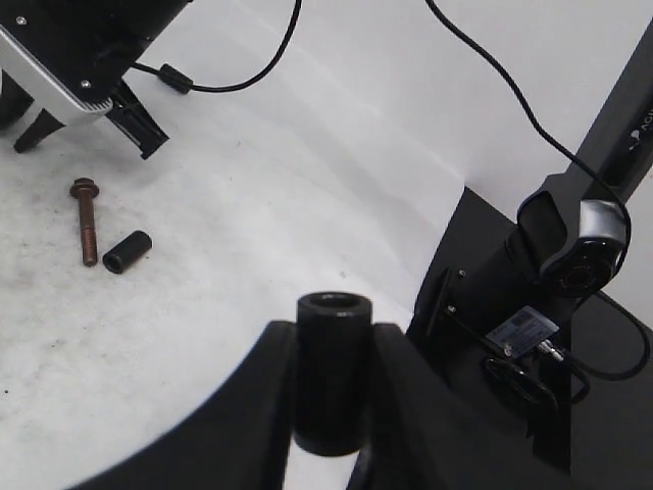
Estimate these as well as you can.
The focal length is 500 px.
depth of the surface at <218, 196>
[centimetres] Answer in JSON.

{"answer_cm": 47.1}

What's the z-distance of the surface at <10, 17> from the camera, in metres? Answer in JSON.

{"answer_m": 0.266}

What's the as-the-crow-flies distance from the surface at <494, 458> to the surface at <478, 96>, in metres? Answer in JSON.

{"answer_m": 0.700}

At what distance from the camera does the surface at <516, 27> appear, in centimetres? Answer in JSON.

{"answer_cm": 64.3}

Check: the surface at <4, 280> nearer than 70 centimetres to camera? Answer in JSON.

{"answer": true}

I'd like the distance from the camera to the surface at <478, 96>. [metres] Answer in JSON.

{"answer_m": 0.707}

